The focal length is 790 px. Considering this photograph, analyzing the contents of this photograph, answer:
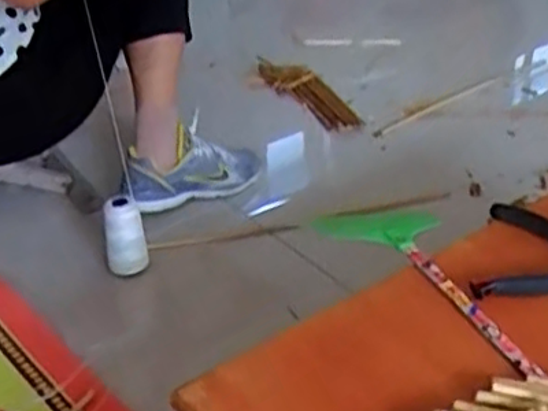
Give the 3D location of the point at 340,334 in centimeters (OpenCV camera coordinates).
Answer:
(5.5, 10.7, 64.7)

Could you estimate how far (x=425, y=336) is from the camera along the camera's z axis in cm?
64.1

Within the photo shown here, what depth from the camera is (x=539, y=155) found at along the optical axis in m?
1.361

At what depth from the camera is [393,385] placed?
611mm

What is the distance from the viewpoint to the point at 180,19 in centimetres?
126.8

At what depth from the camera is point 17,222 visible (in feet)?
3.866

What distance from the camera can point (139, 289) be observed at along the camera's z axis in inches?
42.98

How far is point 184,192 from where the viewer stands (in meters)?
1.211

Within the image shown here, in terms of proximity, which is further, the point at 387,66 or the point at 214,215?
the point at 387,66

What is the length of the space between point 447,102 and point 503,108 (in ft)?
0.358

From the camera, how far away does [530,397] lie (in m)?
0.572

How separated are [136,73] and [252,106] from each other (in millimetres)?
324

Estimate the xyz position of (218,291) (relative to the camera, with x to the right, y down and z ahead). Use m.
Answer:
(-0.078, 0.121, 1.117)

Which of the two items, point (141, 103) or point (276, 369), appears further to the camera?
point (141, 103)

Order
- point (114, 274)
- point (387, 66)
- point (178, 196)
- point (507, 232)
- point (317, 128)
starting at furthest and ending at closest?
point (387, 66), point (317, 128), point (178, 196), point (114, 274), point (507, 232)

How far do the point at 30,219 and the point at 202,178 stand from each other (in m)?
0.260

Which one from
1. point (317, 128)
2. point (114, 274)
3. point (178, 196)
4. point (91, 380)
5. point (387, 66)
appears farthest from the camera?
point (387, 66)

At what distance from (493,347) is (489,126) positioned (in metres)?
0.875

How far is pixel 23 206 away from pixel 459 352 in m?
0.768

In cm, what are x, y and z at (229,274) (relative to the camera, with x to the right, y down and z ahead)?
(-6.3, 9.8, 112.3)

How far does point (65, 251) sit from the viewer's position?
1.148 meters

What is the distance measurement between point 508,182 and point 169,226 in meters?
0.562

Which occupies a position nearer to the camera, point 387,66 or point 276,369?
point 276,369
